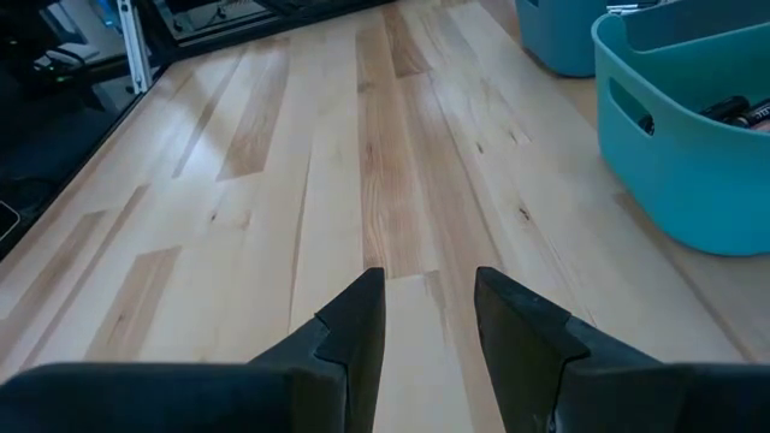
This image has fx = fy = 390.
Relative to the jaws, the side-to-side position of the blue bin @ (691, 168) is 114 mm to the right.
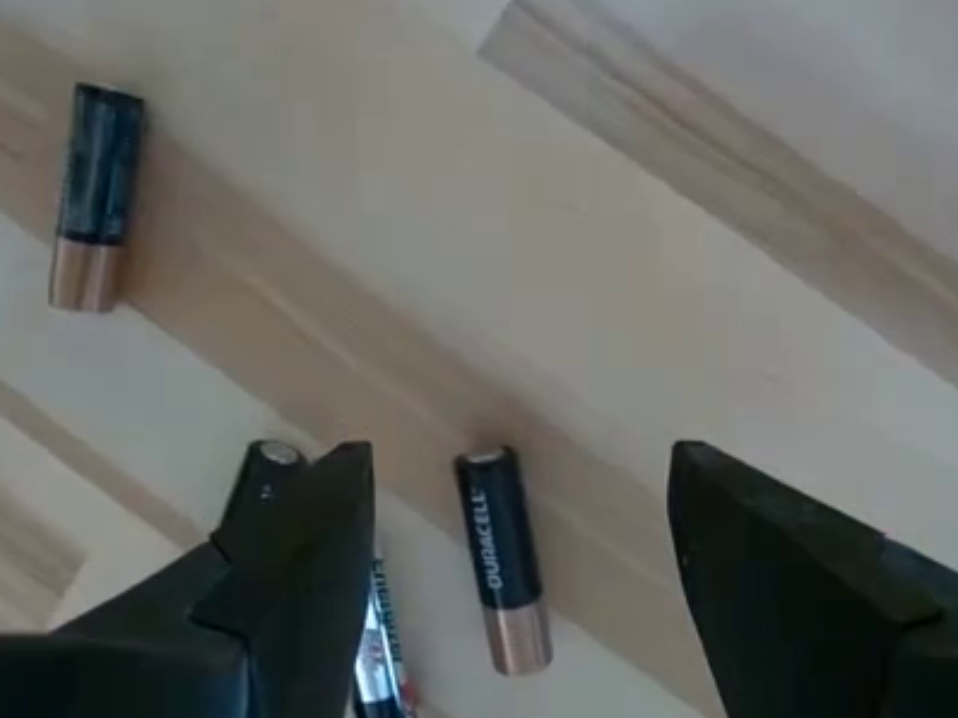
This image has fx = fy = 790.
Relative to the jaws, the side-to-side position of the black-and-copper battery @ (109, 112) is 82 mm to the left.
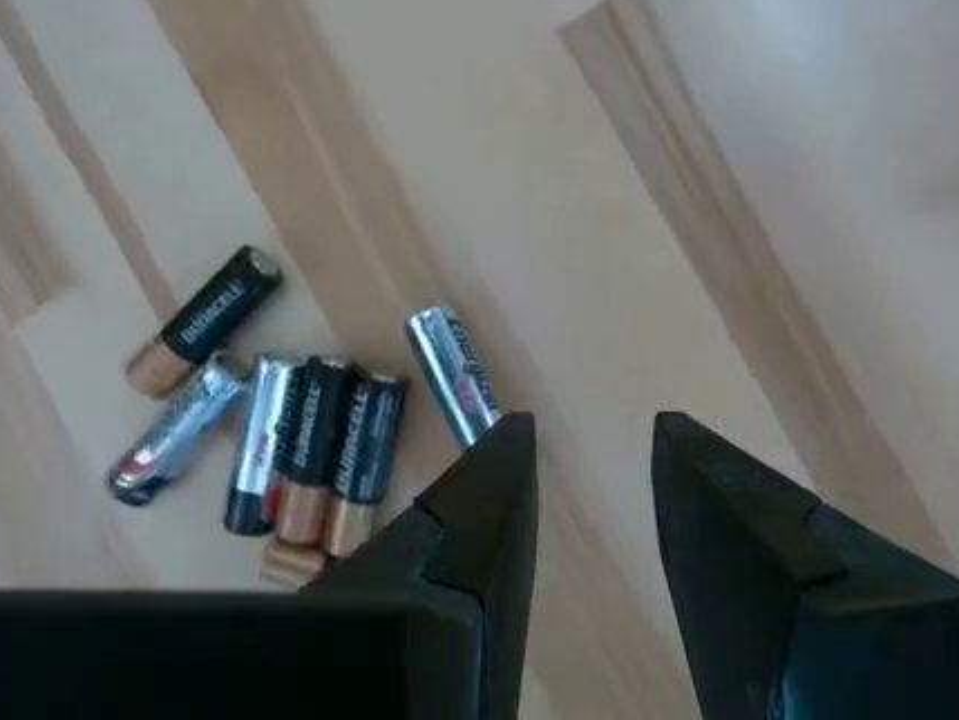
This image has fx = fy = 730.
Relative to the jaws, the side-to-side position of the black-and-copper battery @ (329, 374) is 59 mm to the left.
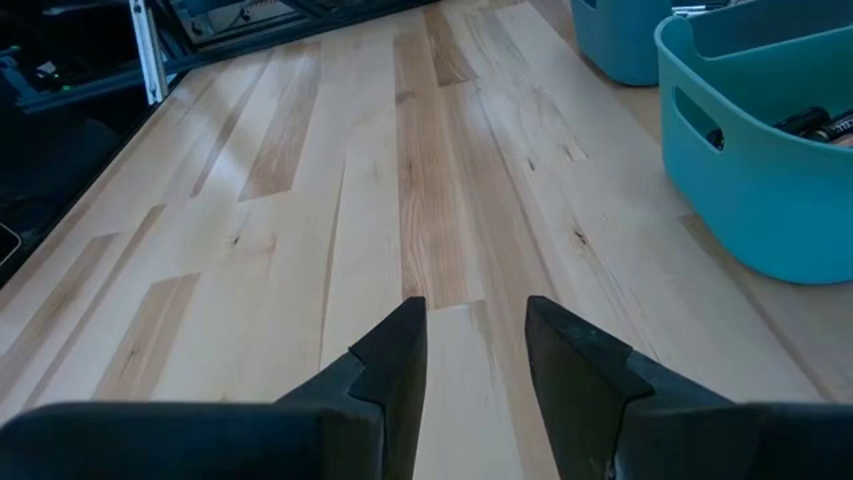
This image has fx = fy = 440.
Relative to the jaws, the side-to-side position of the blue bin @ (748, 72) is 168 mm to the right.
